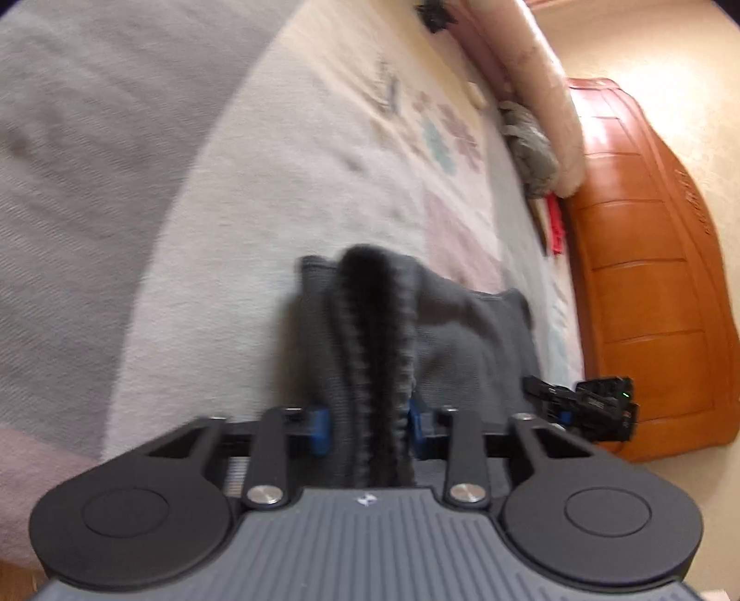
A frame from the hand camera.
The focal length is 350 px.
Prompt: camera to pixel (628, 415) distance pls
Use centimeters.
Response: Its depth is about 33.3 cm.

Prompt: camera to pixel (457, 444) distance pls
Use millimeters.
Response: Close to 79 mm.

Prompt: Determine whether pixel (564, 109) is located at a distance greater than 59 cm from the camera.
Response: yes

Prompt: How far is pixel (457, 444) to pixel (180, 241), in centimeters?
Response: Roughly 11.6 cm in a straight line.

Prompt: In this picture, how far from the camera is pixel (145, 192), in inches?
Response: It's about 4.1 in away.

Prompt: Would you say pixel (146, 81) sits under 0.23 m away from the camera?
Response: yes

